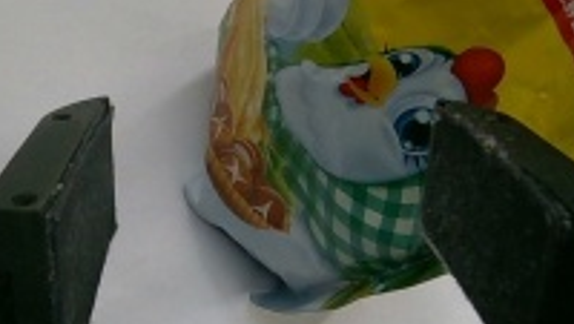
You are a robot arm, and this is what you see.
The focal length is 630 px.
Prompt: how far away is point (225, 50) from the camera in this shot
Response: roughly 7.1 inches

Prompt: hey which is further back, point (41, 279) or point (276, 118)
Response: point (276, 118)

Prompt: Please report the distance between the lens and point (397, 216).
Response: roughly 5.5 inches

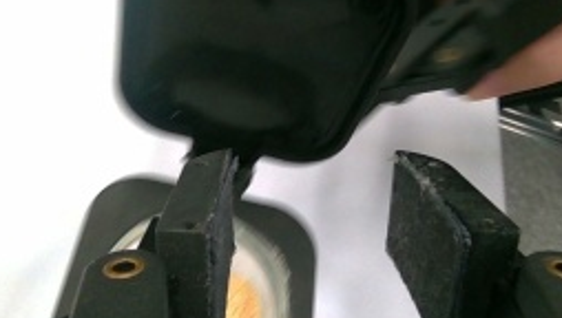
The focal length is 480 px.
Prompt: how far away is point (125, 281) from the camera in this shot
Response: roughly 2.7 inches

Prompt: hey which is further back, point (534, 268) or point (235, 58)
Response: point (235, 58)

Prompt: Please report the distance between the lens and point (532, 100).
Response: roughly 52.7 inches

